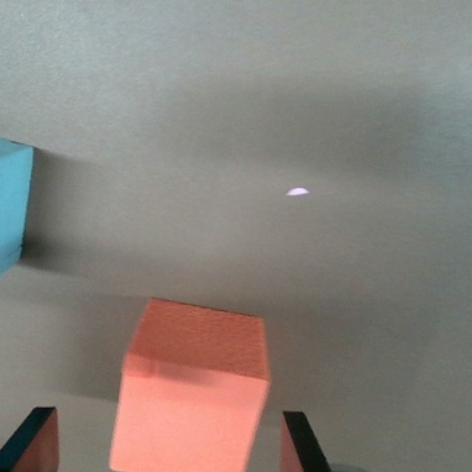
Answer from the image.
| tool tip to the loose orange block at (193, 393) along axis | 36 mm |
